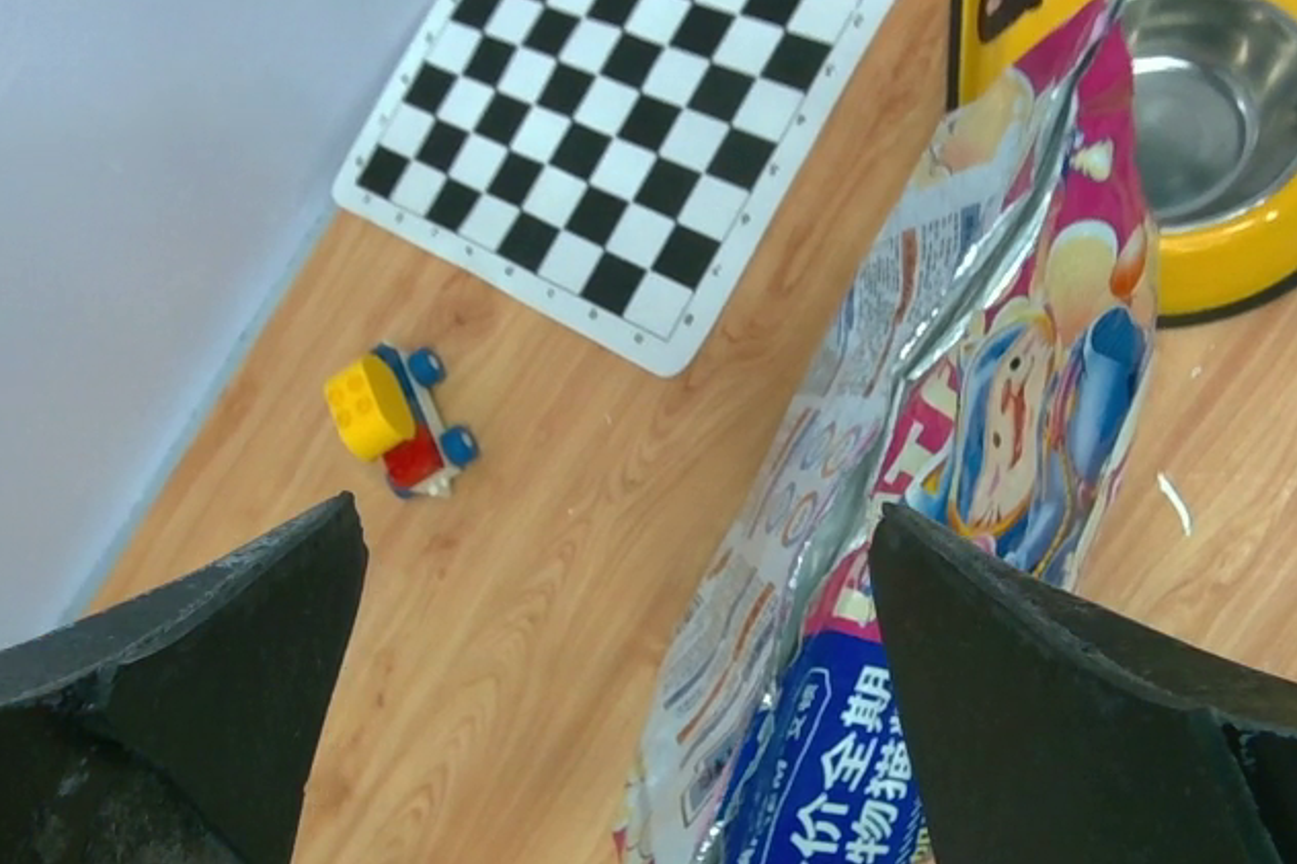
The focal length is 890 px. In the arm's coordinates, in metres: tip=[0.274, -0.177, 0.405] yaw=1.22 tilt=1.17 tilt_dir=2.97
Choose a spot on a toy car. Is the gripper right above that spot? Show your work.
Toy car: at (386, 419)
Where the gripper would land: (880, 599)
Offset right in the image ≈ -0.278 m
Offset up in the image ≈ 0.106 m
Image right, in the arm's axes = (cos(yaw), sin(yaw)) = (cos(1.22), sin(1.22)) = (0.344, 0.939)
Image up, in the arm's axes = (-sin(yaw), cos(yaw)) = (-0.939, 0.344)
Move = offset right * image right + offset up * image up = -0.278 * (0.344, 0.939) + 0.106 * (-0.939, 0.344) = (-0.195, -0.225) m
New position = tip + move = (0.274, -0.177) + (-0.195, -0.225) = (0.079, -0.402) m
Distance to move = sqrt((-0.195)^2 + (-0.225)^2) = 0.298 m
Lined up (within 0.02 m)? 0.298 >= 0.02, so no
